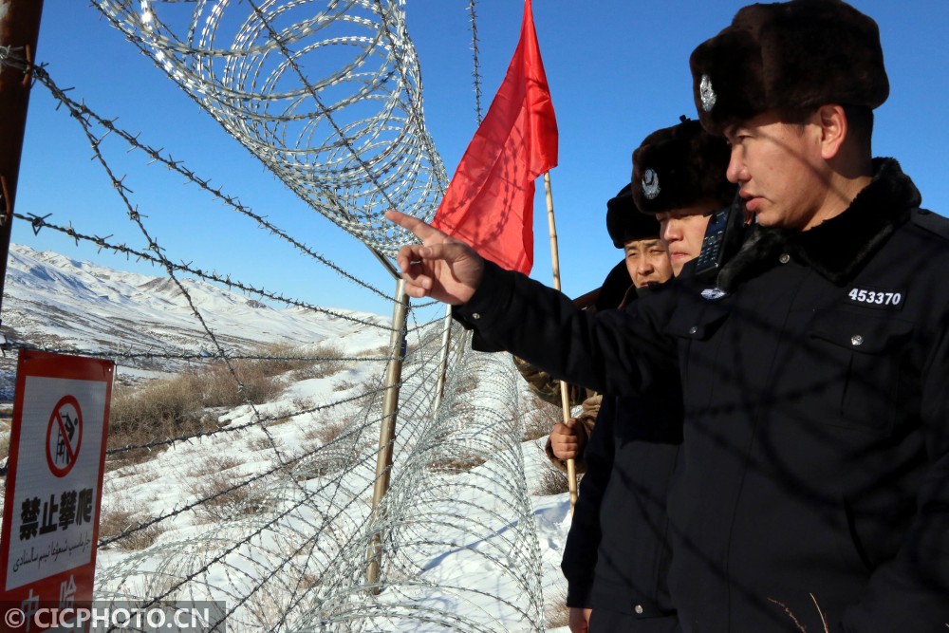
Checking: how far is the bamboo flagpole from my camera right now? In meters, please.
around 3.46 meters
Nearer to camera: the fur winter hat at (x=680, y=169), or the spot at pixel (x=19, y=13)?
the spot at pixel (x=19, y=13)
depth of the spot at pixel (x=748, y=274)
In meters, please.
around 1.99 meters
Q: distance between the spot at pixel (x=783, y=422) and the fur winter hat at (x=680, y=169)? In meters, please.
around 0.76 meters
please estimate depth for the spot at pixel (x=757, y=63)
In meters, please.
around 1.96 meters
what's the real distance the bamboo flagpole at (x=555, y=286) to the spot at pixel (x=19, y=13)
In meters, please.
around 1.94 meters
For the log: distance between the spot at pixel (x=748, y=274) and the spot at pixel (x=757, y=63)? In meters, please.
around 0.39 meters
is the spot at pixel (x=783, y=422) further away than 1 meter from cam
yes
